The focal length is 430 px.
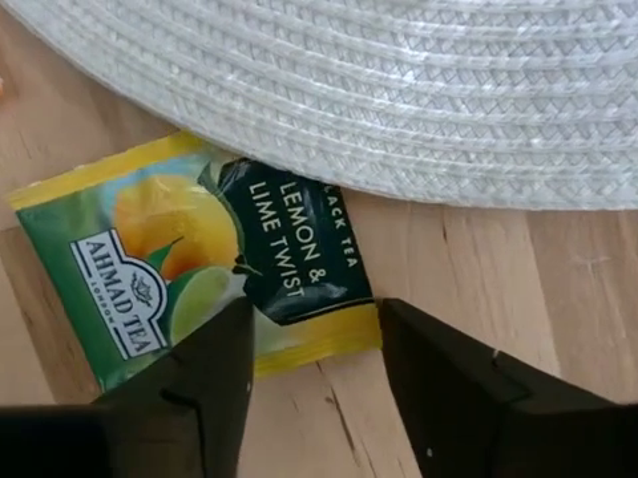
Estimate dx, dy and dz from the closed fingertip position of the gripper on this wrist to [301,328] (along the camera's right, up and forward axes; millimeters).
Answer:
(-6, 0, -21)

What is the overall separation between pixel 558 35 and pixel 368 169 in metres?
0.041

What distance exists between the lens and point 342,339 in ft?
0.294

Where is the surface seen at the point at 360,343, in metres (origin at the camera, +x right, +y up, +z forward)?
(0.008, -0.022, 0.090)

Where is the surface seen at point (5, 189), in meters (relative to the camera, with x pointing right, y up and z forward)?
(-0.064, 0.010, 0.082)

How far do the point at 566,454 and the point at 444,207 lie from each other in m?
0.047

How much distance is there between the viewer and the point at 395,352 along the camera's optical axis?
0.300 ft

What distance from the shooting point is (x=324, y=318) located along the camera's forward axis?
0.291 feet

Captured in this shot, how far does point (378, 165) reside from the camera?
81 millimetres

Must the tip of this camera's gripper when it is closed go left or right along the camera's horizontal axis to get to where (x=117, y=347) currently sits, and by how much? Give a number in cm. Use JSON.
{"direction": "left", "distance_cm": 4.4}

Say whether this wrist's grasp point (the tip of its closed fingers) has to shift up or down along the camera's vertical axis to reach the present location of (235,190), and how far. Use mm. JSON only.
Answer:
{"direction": "up", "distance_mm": 28}

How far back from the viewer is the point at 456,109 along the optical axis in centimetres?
8.0

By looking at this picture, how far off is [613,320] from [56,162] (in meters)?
0.115

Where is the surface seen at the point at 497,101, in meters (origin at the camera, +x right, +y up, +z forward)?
(0.032, 0.025, 0.080)

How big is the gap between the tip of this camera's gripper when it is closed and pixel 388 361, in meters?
0.022

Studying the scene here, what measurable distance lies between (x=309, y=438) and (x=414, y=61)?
78 millimetres

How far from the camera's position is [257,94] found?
0.078 metres

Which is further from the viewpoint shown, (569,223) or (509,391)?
(569,223)

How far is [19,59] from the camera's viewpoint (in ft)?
0.258

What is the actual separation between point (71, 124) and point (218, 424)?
6.3cm

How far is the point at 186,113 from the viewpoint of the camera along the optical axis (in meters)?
0.079

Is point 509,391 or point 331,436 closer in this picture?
point 509,391

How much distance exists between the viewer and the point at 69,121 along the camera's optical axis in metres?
0.081

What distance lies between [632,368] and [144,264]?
10.1 cm
